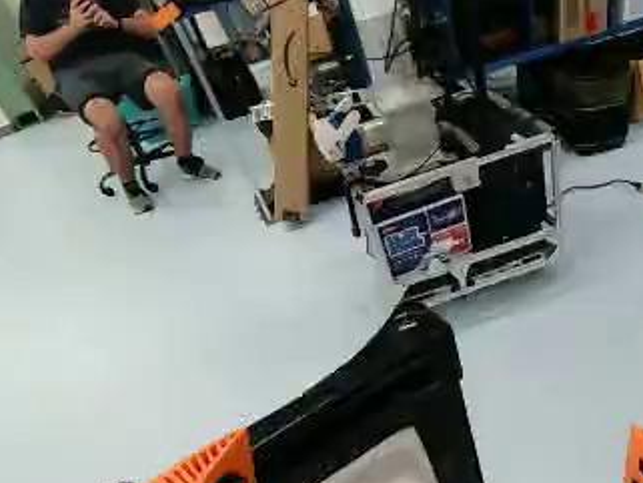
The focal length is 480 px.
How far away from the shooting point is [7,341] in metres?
2.257

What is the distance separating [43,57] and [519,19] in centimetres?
240.8

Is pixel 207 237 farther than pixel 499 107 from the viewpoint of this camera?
Yes

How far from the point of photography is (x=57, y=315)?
2.315 m

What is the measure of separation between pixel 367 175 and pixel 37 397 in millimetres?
1378

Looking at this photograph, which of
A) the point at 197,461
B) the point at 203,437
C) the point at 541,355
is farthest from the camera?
the point at 203,437

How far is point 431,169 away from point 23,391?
161.7 centimetres

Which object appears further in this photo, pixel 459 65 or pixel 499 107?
pixel 459 65

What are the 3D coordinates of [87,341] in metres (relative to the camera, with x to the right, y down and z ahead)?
(-0.877, 0.401, 2.038)

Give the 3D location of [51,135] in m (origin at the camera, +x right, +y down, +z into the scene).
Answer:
(-2.675, -1.005, 5.928)

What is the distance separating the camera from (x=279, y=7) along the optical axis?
203.2 centimetres

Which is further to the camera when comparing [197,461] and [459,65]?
[459,65]

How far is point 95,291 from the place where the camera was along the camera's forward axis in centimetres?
239.8

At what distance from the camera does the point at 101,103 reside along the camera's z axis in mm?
2857

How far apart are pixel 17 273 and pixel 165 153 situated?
1.173m

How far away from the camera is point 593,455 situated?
2.879 ft

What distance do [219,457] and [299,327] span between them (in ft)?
4.977

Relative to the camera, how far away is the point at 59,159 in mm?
4850

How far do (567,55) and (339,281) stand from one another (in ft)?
4.935

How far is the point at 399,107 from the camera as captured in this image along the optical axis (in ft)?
4.414

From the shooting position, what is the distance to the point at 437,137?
141.3 cm

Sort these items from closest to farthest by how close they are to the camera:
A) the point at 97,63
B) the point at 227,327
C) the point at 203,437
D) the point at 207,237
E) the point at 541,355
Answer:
1. the point at 541,355
2. the point at 203,437
3. the point at 227,327
4. the point at 207,237
5. the point at 97,63

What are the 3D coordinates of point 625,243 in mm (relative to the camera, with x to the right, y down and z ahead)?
(991, -11, 1429)
